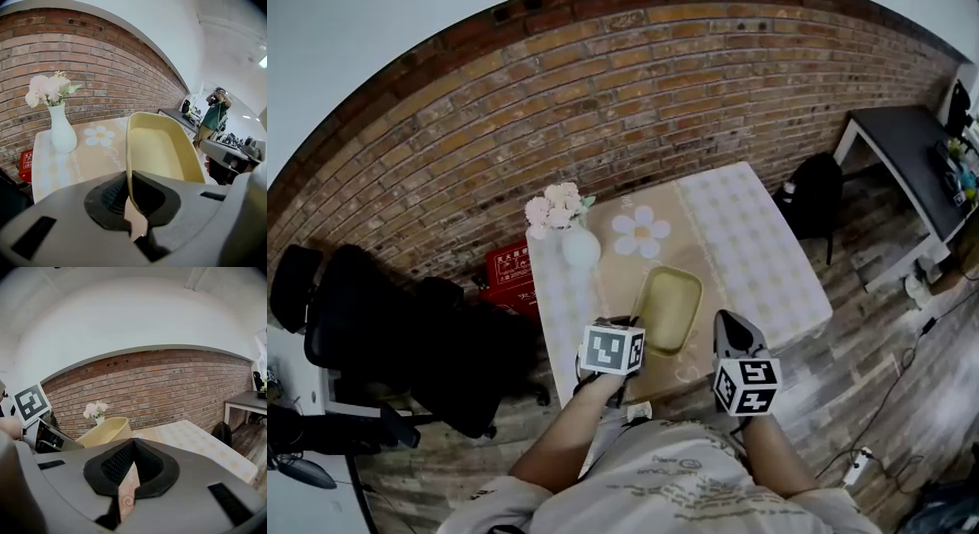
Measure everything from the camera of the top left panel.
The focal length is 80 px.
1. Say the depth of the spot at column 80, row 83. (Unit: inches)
16.1 inches
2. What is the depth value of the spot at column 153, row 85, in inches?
37.0 inches
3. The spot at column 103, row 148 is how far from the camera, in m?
0.359 metres
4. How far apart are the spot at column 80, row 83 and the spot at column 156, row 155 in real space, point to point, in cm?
60.7 centimetres
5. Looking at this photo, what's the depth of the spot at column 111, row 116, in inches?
31.0 inches
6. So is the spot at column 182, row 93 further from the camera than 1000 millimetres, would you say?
yes
